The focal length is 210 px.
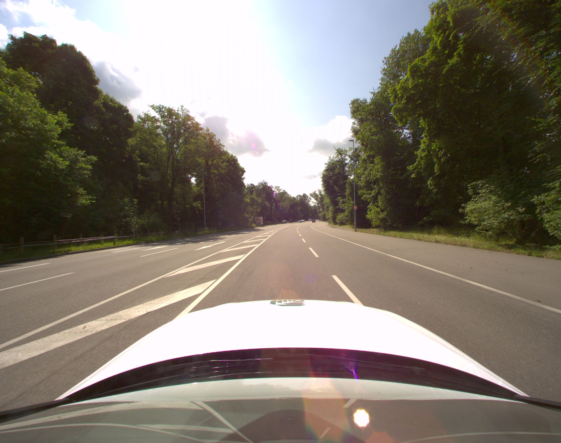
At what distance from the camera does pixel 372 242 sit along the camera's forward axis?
45.3 ft

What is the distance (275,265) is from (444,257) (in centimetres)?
670

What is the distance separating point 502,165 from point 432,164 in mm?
4643

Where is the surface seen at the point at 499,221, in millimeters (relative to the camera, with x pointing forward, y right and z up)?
(9265, 9475, -44)

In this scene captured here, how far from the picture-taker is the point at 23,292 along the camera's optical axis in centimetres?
486

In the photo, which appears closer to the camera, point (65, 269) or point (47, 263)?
point (65, 269)

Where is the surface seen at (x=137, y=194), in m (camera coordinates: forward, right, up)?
(42.13, -29.46, 5.04)

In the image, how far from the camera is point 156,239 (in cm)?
1847

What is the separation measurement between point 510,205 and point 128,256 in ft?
58.1

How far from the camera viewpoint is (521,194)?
404 inches

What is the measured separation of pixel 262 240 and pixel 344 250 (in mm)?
7324

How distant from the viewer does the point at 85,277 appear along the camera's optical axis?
19.6ft

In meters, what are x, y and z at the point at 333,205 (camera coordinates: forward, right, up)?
(50.98, 12.00, 3.52)

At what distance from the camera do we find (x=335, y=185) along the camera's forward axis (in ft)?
153

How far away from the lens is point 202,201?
115 ft

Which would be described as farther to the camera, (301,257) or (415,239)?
(415,239)

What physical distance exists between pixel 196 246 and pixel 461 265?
12.6 meters

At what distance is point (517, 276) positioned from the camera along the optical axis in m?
5.38

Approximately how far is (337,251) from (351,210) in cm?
2543

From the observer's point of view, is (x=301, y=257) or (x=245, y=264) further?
(x=301, y=257)

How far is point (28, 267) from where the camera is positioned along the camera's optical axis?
7.85m

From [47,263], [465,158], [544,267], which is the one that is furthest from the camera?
[465,158]

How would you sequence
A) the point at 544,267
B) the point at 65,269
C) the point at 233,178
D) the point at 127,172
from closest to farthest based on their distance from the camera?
1. the point at 544,267
2. the point at 65,269
3. the point at 127,172
4. the point at 233,178
